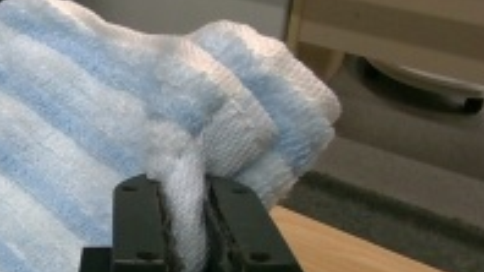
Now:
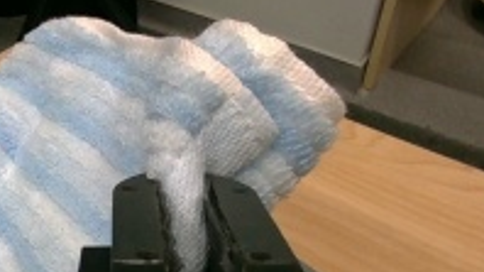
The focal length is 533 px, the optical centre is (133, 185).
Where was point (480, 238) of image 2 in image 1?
hidden
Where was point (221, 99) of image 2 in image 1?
moved
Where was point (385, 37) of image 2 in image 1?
hidden
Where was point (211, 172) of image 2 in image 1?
moved
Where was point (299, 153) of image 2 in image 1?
moved
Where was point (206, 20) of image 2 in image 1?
hidden
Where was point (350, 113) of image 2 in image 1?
hidden
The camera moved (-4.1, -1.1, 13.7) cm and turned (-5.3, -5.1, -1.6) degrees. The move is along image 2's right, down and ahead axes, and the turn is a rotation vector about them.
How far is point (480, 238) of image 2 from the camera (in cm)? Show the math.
Same point in image 1: hidden, so can't triangulate
Depth by eye ≈ 30.0 cm
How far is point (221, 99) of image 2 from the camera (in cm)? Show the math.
Same point in image 1: it moved, so can't triangulate
Depth by eye ≈ 11.4 cm
